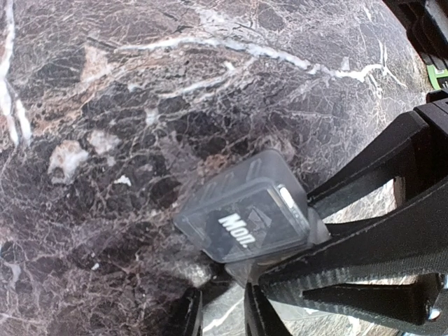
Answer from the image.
Prompt: Between pixel (165, 324) and pixel (362, 236), which is at greater depth? Reply in plain English.
Response: My answer is pixel (165, 324).

Prompt: How far is the small translucent grey pill box at (245, 214) from where the picture was taken? Reply in plain English.
Response: It's 2.8 inches away.

Prompt: What is the Euclidean distance between the small translucent grey pill box at (245, 214) and pixel (357, 191)? Reply in plain English.
Response: About 2.2 inches.

Prompt: need distance pixel (165, 324) to pixel (291, 232)
Reply in plain English.
Response: It comes to 2.8 inches.

Prompt: Camera-wise, pixel (291, 232) or pixel (357, 191), which is closer? Reply in plain English.
Response: Pixel (291, 232) is closer.

Prompt: Estimate the camera's range to pixel (20, 156). Reply in plain English.
Response: 2.6 inches from the camera.

